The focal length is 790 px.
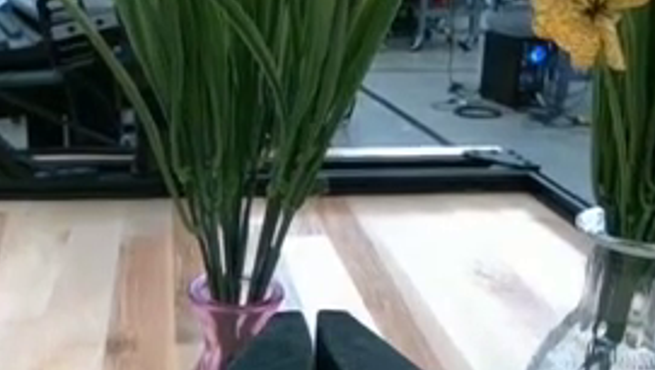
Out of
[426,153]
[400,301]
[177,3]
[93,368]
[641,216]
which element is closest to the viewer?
[177,3]

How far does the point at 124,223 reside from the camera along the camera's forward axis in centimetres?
69.1

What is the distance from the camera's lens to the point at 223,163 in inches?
10.67

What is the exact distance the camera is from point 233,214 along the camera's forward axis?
27.5 centimetres

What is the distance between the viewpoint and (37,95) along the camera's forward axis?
1020mm

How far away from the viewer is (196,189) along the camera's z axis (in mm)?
275

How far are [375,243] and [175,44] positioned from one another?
445 millimetres

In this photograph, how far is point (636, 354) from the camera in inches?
13.47

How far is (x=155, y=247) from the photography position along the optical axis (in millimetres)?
638

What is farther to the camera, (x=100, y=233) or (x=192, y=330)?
(x=100, y=233)

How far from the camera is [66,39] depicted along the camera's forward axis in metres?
1.006

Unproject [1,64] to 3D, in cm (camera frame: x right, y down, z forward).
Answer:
(-43.7, -16.2, 100.9)

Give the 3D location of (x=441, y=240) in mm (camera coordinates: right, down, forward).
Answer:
(96, 49, 697)

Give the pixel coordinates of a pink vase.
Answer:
(225, 349)

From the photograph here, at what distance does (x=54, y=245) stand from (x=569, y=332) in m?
0.430

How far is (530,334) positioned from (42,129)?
2.313ft

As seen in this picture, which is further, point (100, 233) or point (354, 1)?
point (100, 233)

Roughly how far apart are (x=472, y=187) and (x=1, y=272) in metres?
0.486
